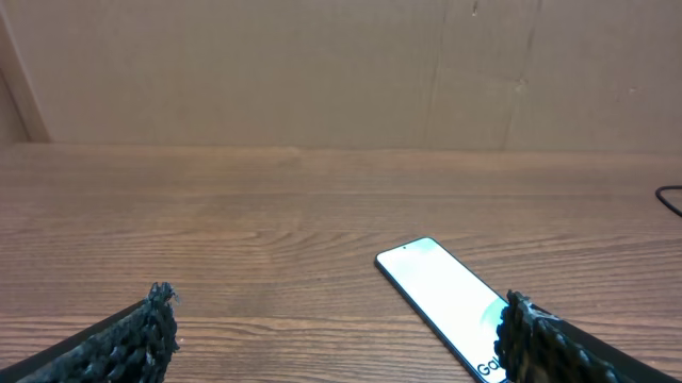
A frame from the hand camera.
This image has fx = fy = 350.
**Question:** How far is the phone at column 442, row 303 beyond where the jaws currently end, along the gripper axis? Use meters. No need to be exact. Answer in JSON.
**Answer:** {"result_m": 0.16}

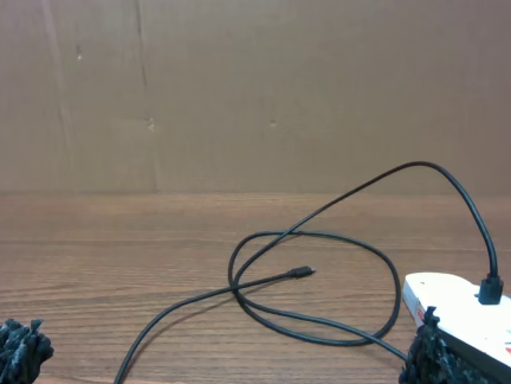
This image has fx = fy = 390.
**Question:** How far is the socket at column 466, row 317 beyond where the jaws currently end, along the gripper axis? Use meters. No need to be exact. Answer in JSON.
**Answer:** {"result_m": 0.15}

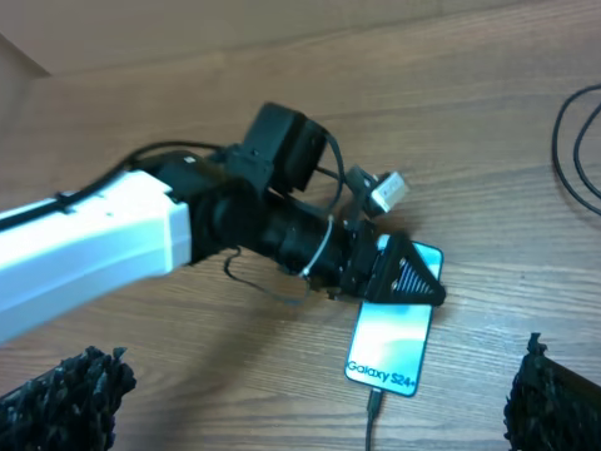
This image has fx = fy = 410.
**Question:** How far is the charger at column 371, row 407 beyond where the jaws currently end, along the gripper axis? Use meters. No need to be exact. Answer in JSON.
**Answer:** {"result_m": 0.23}

